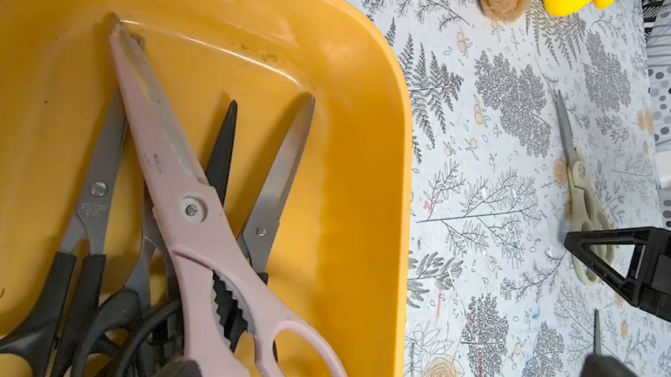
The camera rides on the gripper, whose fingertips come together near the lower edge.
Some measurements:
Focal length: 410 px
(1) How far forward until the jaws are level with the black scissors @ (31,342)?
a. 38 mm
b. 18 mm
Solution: a
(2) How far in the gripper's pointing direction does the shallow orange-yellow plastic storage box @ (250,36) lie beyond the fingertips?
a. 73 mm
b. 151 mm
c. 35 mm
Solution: b
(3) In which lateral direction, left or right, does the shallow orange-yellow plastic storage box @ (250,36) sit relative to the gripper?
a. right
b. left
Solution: b
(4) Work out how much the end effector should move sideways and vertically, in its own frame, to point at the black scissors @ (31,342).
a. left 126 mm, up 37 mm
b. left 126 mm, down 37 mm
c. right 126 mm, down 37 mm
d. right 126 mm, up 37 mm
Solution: b
